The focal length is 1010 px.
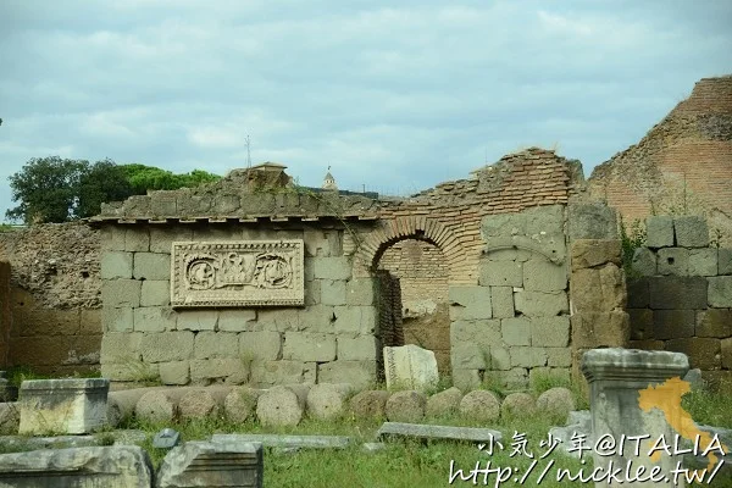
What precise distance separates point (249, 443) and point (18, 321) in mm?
14742

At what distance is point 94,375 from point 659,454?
44.6 ft

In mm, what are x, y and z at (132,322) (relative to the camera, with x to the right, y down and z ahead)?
(-3366, 1134, 14547)

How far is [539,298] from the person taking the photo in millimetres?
13586

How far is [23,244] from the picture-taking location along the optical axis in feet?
68.1

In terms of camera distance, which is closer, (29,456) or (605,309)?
(29,456)

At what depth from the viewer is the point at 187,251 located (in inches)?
575

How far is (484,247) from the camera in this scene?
1391cm

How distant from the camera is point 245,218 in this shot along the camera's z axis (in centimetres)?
1438

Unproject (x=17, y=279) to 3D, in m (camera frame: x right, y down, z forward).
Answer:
(-7.01, 0.72, 20.31)

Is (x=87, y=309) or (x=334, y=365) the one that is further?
(x=87, y=309)

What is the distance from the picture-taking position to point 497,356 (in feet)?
44.8

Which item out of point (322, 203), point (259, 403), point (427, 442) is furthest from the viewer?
point (322, 203)

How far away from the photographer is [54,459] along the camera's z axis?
624 centimetres

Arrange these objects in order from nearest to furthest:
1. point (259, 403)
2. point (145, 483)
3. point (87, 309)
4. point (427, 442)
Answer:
point (145, 483)
point (427, 442)
point (259, 403)
point (87, 309)

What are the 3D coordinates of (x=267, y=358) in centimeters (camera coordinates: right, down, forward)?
(-139, 161, 1427)

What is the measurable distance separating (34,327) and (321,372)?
331 inches

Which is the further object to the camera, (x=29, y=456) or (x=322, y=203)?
(x=322, y=203)

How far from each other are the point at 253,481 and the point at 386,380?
24.8 ft

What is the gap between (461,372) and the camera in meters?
13.7

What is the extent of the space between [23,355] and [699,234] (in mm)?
12897

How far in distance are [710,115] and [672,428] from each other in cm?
1824

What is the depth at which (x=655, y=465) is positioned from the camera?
6.56 meters
